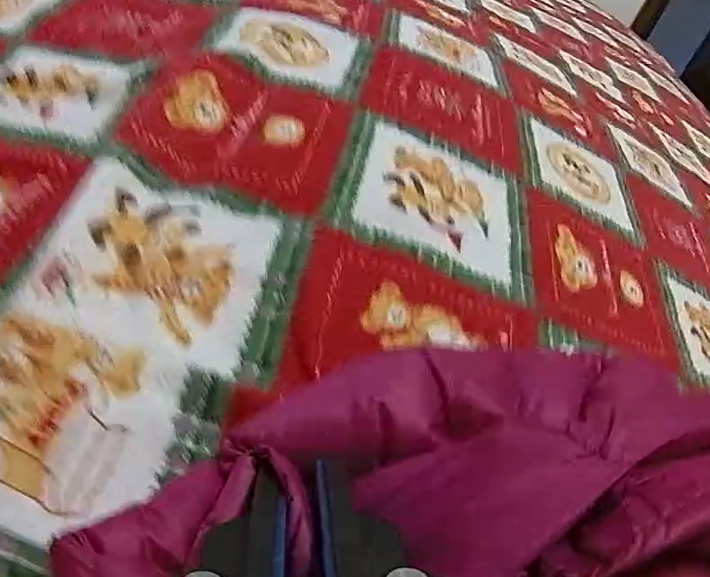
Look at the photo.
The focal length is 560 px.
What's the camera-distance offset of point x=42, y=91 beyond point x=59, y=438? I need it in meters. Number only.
0.083
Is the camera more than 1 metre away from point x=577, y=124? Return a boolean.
False
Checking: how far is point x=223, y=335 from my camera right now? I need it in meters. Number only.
0.149
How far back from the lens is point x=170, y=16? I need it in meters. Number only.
0.275
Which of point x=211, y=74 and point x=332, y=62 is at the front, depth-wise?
point x=211, y=74
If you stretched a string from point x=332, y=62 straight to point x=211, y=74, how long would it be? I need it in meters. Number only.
0.083
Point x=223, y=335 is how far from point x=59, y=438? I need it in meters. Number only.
0.054
